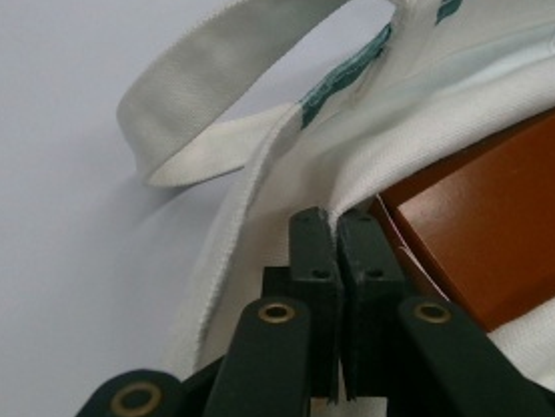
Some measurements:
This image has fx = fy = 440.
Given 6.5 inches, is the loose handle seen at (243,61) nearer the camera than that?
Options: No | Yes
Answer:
Yes
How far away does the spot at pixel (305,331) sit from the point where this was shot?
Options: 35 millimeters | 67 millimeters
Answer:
67 millimeters
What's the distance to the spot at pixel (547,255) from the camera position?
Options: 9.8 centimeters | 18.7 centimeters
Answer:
9.8 centimeters
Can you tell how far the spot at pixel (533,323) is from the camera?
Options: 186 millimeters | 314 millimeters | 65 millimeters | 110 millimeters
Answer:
110 millimeters
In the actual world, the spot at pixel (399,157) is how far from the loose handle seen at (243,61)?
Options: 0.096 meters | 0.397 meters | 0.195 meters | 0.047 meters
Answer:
0.047 meters
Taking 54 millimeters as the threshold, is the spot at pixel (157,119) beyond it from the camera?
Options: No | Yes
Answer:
Yes
